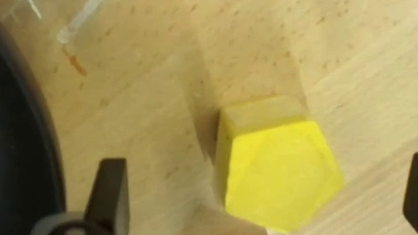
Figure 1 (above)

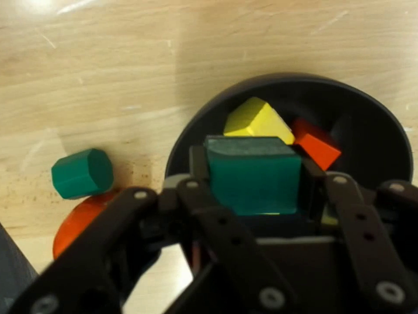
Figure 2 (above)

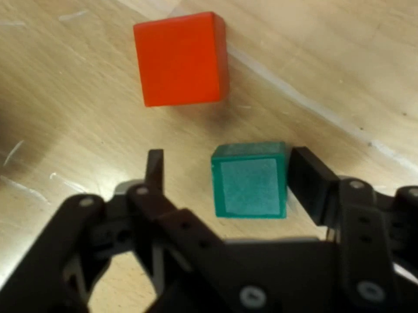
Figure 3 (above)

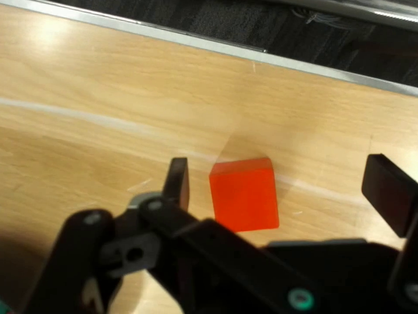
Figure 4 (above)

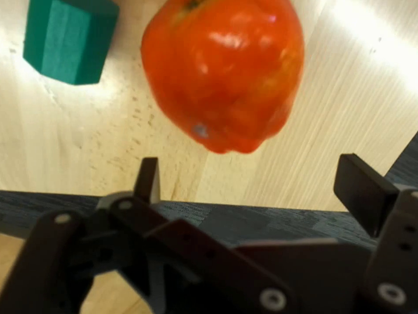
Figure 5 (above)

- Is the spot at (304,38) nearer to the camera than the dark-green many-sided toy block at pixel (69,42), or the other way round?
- The dark-green many-sided toy block at pixel (69,42).
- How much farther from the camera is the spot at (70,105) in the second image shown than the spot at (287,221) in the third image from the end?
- 100 millimetres.
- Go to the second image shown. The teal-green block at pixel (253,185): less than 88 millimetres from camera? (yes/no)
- No.
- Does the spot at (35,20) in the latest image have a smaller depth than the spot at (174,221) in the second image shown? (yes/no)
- No.
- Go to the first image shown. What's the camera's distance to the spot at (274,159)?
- Roughly 187 millimetres.
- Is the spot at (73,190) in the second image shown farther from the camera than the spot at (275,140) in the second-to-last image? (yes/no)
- Yes.
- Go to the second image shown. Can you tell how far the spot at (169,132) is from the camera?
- Roughly 292 millimetres.
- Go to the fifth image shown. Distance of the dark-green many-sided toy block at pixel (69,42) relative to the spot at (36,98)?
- Roughly 69 millimetres.
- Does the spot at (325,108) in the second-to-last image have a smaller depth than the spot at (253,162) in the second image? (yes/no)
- No.
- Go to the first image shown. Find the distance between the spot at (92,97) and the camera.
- Roughly 213 millimetres.
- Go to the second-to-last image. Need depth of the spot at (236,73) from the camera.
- Roughly 211 millimetres.
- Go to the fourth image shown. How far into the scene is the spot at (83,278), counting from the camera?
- Roughly 81 millimetres.
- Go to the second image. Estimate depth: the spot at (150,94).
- Roughly 277 millimetres.
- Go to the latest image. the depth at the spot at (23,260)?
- Roughly 82 millimetres.
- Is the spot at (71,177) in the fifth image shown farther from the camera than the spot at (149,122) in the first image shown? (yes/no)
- Yes.
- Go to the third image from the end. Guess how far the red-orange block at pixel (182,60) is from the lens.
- Roughly 152 millimetres.
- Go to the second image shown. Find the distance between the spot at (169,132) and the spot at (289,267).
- Roughly 221 millimetres.
